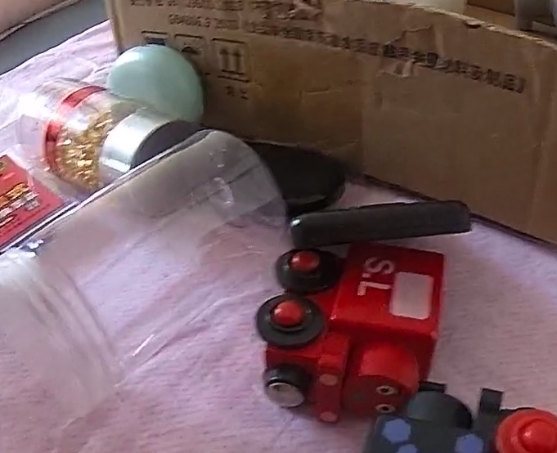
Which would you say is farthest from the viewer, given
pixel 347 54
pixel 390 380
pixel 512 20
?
pixel 512 20

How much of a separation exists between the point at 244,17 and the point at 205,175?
0.286 feet

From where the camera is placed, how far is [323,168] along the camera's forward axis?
0.807ft

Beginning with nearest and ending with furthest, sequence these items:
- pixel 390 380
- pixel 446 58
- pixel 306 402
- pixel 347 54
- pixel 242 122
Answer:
pixel 390 380 < pixel 306 402 < pixel 446 58 < pixel 347 54 < pixel 242 122

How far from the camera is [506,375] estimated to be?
172 mm

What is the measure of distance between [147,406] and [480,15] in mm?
355

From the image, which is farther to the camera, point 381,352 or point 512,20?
point 512,20

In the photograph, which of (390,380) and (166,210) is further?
(166,210)

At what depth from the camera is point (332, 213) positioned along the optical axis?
16.7 cm

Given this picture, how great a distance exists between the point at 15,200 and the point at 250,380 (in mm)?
151

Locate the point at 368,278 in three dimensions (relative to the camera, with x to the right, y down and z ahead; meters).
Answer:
(0.025, 0.015, 0.171)

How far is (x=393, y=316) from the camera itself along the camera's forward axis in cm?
15.9

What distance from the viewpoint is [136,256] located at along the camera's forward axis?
172 mm

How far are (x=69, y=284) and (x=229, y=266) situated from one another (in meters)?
0.076

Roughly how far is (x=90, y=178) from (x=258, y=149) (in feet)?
0.237

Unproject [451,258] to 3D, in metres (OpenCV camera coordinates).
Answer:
(0.062, 0.011, 0.214)

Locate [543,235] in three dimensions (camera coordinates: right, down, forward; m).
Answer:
(0.094, 0.000, 0.205)

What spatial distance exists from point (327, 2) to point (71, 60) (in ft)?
0.871

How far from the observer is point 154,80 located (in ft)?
0.877

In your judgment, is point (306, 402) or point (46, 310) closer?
point (46, 310)

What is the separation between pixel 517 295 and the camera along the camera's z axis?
0.198 metres

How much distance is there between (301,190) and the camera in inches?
9.23

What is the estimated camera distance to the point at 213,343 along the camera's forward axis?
7.60 inches
